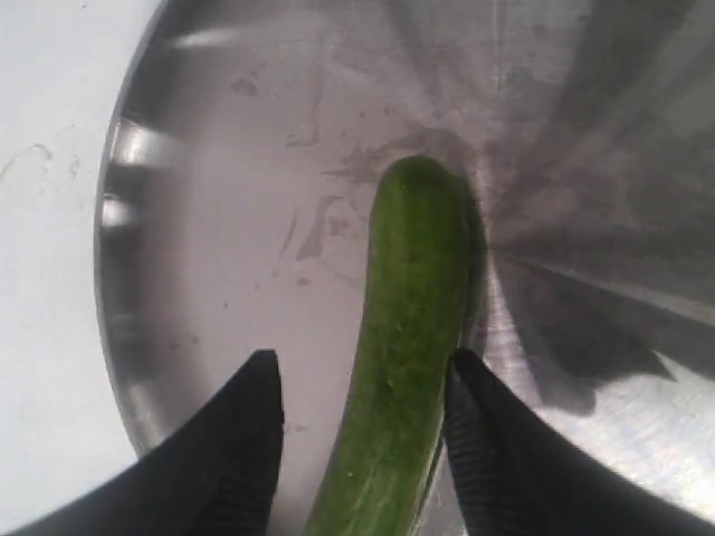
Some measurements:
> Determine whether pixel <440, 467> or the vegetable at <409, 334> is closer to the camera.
The vegetable at <409, 334>
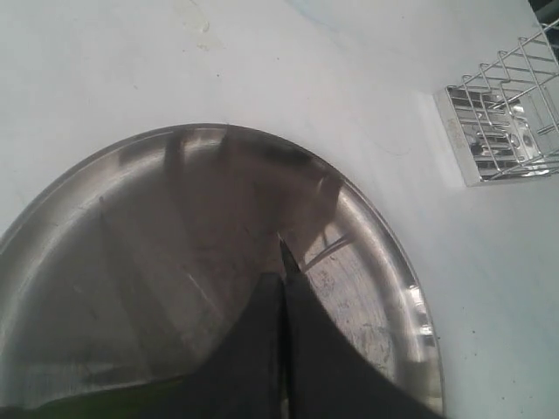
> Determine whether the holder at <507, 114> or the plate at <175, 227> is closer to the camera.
The plate
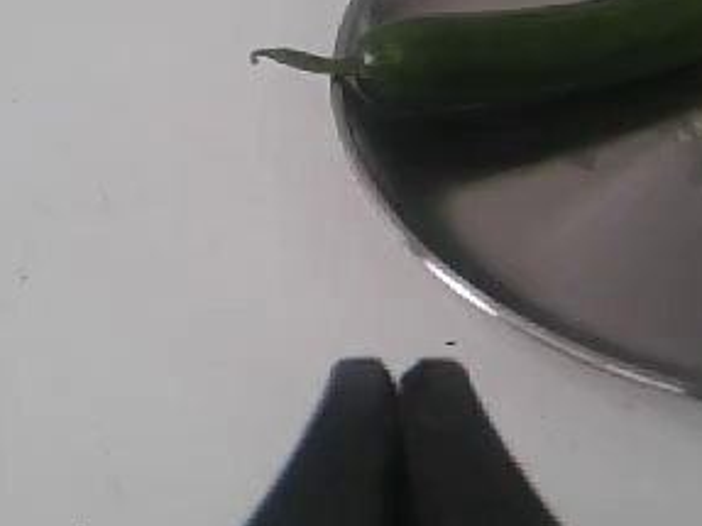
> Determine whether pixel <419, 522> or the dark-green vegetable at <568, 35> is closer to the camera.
Pixel <419, 522>
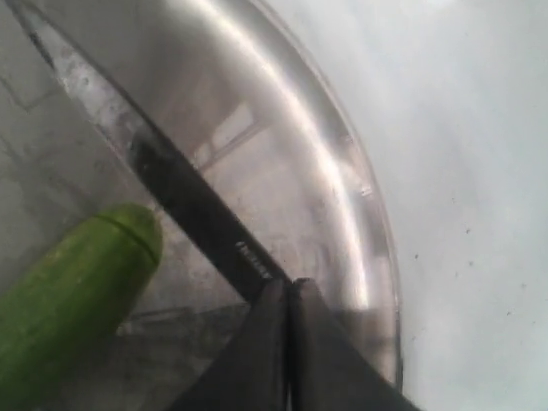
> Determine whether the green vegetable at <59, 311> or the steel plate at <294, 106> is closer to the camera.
The green vegetable
